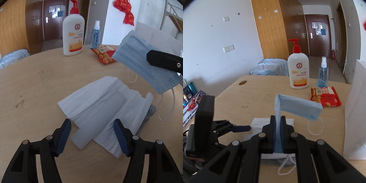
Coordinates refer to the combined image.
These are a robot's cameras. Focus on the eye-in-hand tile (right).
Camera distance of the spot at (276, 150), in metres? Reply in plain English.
The distance from the camera to the spot at (276, 150) is 0.084 metres.

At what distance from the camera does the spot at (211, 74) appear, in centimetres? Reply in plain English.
Along the camera's viewing axis, the spot at (211, 74) is 88.8 centimetres out.

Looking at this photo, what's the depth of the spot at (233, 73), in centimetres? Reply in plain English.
Measured from the camera, the spot at (233, 73) is 120.4 centimetres away.

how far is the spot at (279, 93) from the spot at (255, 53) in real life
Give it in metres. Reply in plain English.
As the crow flies, the spot at (255, 53) to the spot at (279, 93) is 1.454 metres.

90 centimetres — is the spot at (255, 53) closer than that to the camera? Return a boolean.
false

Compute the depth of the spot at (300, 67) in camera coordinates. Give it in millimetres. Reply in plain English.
The z-distance from the camera to the spot at (300, 67) is 290 millimetres.

